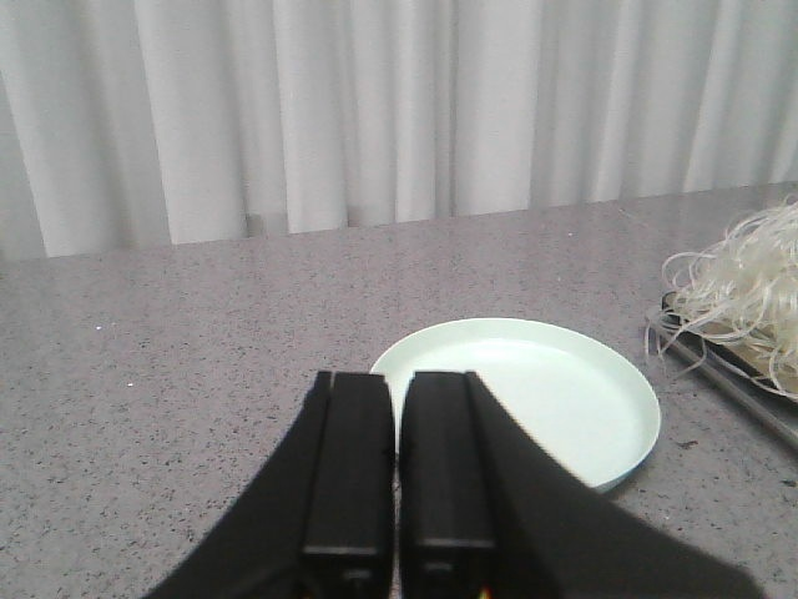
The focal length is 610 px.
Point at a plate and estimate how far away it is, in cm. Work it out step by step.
Pixel: (571, 392)
Opposite edges: (392, 346), (657, 434)
Span in pixels = sqrt((657 - 392)^2 + (434 - 346)^2) = 279 px
True span: about 18.2 cm
Depth = focal length * true span / span in pixels = 610 * 18.2 / 279 = 39.8 cm
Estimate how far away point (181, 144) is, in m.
0.662
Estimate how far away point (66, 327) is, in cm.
52.8
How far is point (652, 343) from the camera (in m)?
0.477
